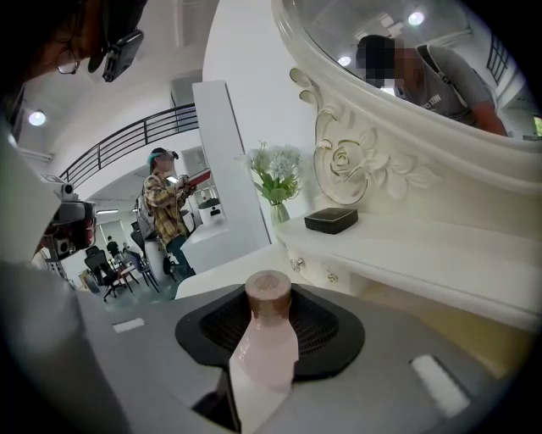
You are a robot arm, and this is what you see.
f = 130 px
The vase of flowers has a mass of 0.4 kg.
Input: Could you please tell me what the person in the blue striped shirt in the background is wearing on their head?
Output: The shirt is plaid and yellowish-brown, not blue striped; they're wearing headgear.
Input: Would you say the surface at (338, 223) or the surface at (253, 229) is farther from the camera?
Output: the surface at (253, 229)
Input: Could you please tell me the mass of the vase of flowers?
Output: 0.4 kg.
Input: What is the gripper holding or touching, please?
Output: A pale pink bottle with a brownish cap.
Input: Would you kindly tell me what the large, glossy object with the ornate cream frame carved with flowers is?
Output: It is a mirror, apparently part of a dressing table.
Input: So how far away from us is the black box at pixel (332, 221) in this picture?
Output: 0.167 metres
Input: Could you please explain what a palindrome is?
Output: A palindrome is a word or phrase that reads the same forwards and backwards, such as "level".
